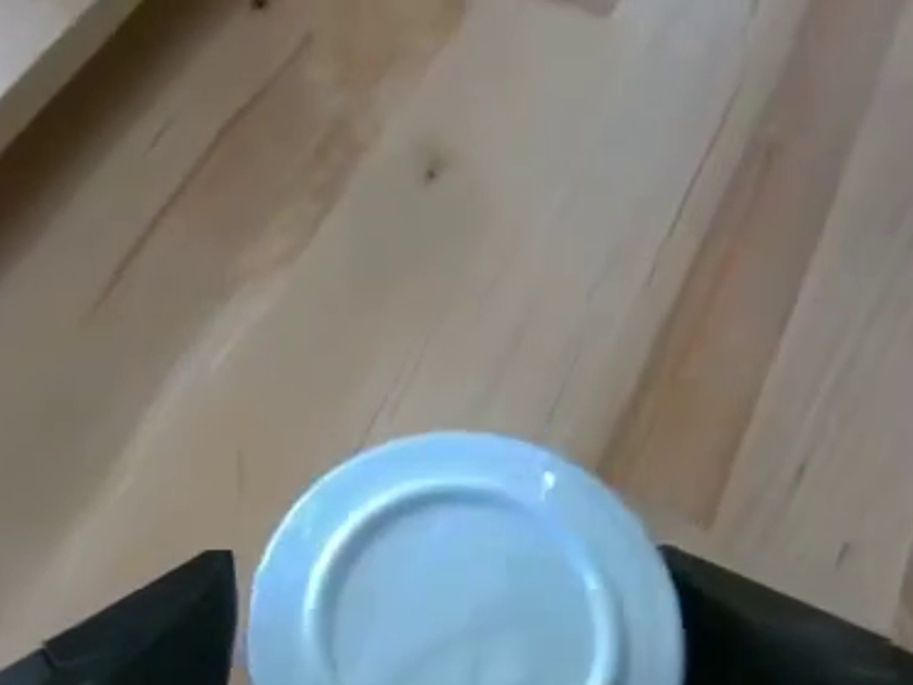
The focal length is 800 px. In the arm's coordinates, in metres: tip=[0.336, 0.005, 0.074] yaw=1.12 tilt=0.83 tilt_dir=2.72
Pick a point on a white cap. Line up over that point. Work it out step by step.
White cap: at (465, 644)
Where the gripper would land: (427, 588)
Error right in the picture ≈ 0.002 m
Error up in the picture ≈ -0.013 m
Picture right, in the arm's axes = (cos(yaw), sin(yaw)) = (cos(1.12), sin(1.12)) = (0.436, 0.900)
Picture up, in the arm's axes = (-sin(yaw), cos(yaw)) = (-0.900, 0.436)
Move = error right * picture right + error up * picture up = 0.002 * (0.436, 0.900) + (-0.013) * (-0.900, 0.436) = (0.013, -0.004) m
Target = tip + move = (0.336, 0.005) + (0.013, -0.004) = (0.349, 0.001) m
Distance to move = sqrt(0.013^2 + (-0.004)^2) = 0.014 m
Already lined up (within 0.02 m)? 0.014 < 0.02, so yes
